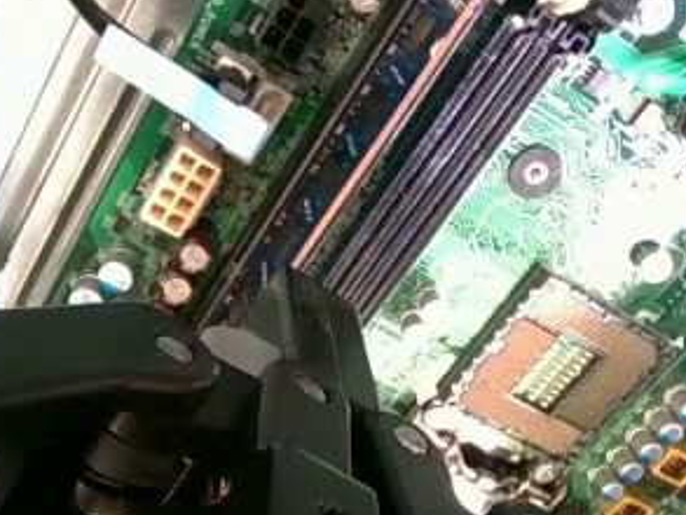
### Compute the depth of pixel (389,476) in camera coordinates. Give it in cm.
around 11.2 centimeters

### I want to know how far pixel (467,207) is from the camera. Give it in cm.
around 21.5 centimeters

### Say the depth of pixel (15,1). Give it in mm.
around 201 millimeters

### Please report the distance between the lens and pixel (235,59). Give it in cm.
around 19.0 centimeters

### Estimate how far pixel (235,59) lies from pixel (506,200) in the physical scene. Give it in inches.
around 2.7 inches

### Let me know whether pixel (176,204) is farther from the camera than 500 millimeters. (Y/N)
N

